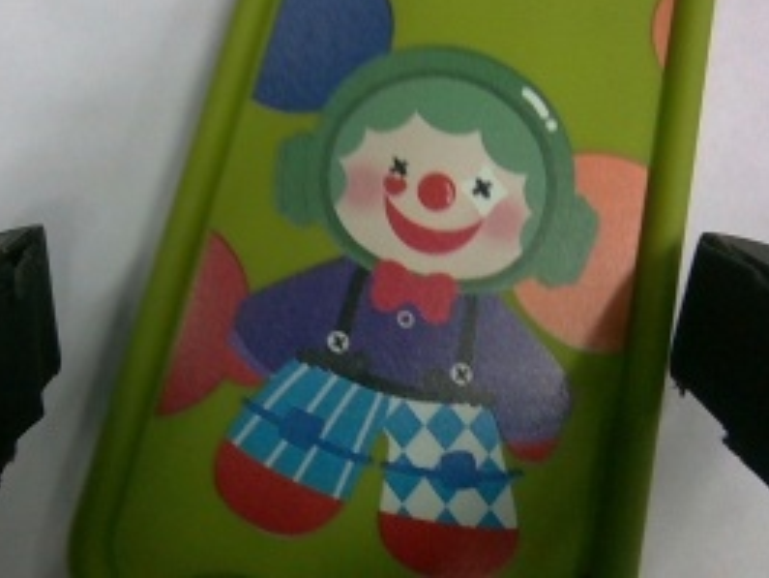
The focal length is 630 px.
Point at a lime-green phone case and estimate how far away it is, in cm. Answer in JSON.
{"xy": [384, 416], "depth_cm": 8.9}
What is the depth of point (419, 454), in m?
0.088
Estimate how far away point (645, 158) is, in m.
0.098
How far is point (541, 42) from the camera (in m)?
0.102
